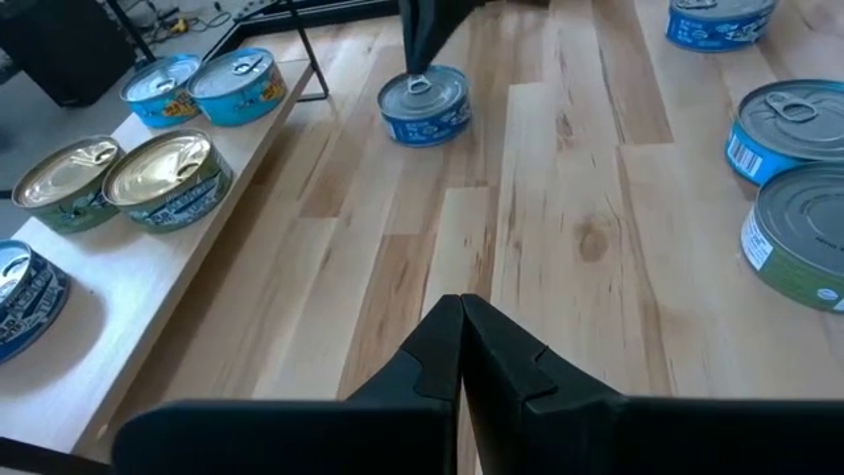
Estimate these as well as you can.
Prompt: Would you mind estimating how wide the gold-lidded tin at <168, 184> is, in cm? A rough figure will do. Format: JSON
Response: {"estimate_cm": 8}

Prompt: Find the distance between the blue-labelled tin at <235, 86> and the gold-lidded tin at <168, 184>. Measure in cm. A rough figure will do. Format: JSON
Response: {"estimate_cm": 12}

